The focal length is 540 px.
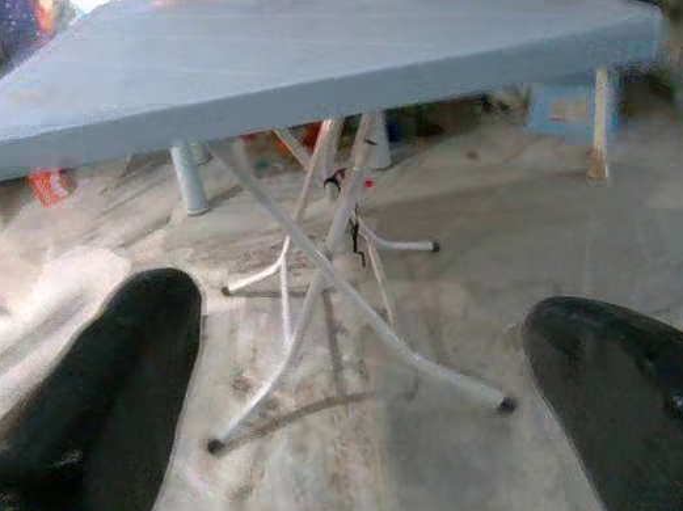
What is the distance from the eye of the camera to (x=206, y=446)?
1.023 meters

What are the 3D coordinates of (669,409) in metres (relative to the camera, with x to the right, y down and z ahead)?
(0.041, 0.019, 0.067)

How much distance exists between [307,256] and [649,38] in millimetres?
524

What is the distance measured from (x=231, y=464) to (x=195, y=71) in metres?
0.723

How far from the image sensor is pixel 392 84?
53.5 cm

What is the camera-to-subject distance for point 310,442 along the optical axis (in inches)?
40.10

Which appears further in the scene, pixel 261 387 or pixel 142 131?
pixel 261 387

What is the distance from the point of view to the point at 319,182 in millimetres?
1129

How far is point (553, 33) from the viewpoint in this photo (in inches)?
21.08

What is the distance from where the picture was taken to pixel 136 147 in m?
0.546

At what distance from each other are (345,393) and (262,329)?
0.971 feet

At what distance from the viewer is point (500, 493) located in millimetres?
888

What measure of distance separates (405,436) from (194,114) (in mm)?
719

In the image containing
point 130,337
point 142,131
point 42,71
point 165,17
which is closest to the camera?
point 130,337

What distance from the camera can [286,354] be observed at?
1.011 m

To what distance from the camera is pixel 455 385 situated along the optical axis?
3.314 ft

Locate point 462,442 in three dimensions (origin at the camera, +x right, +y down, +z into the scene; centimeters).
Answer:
(22.1, 34.3, 97.2)

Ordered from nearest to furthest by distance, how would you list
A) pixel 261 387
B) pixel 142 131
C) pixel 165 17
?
pixel 142 131 → pixel 165 17 → pixel 261 387

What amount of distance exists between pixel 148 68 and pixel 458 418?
0.792 m

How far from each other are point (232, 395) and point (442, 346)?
46.7 centimetres

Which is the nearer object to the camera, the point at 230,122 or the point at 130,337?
the point at 130,337

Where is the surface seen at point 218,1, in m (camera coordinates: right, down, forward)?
(-0.221, -0.453, 0.961)

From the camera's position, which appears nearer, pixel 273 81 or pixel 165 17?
pixel 273 81
